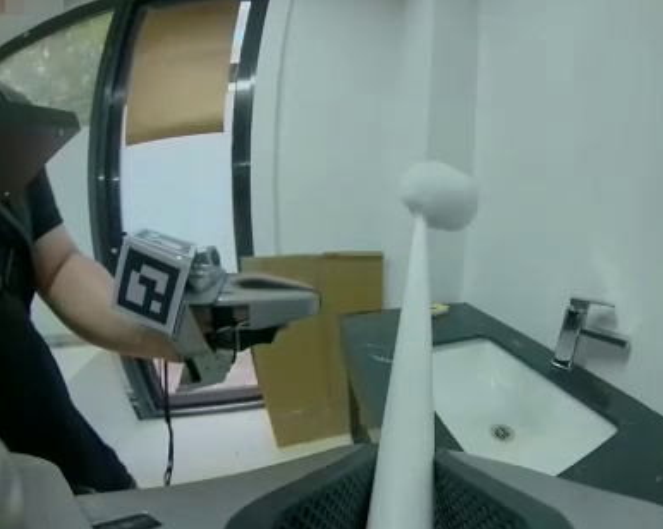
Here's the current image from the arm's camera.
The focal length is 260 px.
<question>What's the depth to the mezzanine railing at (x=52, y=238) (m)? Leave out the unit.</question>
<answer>not in this picture</answer>
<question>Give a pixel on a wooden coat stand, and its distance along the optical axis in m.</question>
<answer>no wooden coat stand in this image</answer>
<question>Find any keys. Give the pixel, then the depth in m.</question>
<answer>can't see any keys</answer>
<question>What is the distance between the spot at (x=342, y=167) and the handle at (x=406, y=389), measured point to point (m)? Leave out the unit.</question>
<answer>1.28</answer>
